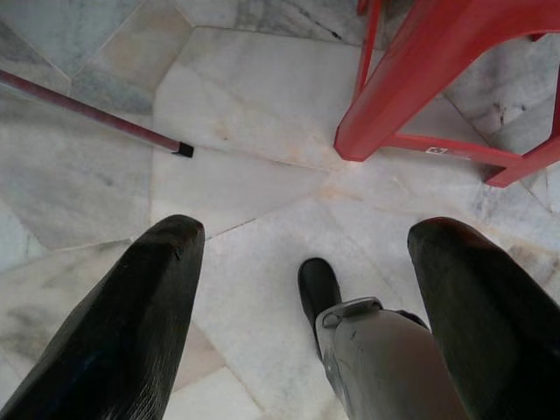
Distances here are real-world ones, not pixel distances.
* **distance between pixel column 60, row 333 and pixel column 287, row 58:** 0.706 m
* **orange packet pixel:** no orange packet in this image
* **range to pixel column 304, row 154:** 0.672 m
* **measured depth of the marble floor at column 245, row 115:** 0.678 m
